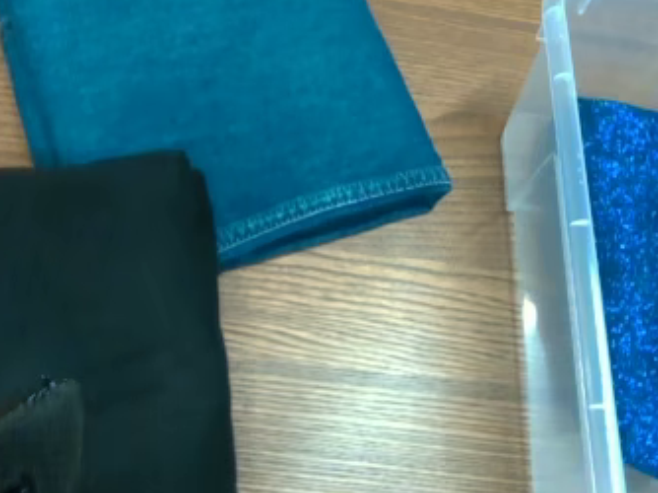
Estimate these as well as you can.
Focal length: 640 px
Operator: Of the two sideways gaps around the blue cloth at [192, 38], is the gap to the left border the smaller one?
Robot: yes
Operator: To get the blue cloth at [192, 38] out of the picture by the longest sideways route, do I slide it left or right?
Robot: right
